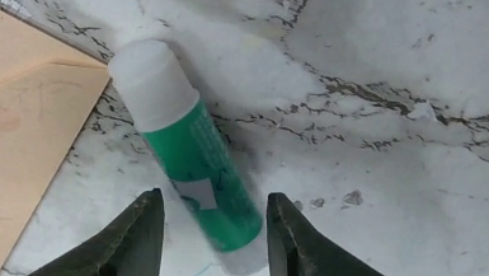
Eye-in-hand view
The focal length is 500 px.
Q1. Estimate the green glue stick at column 169, row 113's real width, not how big it looks in the image.
A1. 1.8 cm wide.

Q2. distance from camera to the green glue stick at column 169, row 113?
A2. About 12.7 cm from the camera.

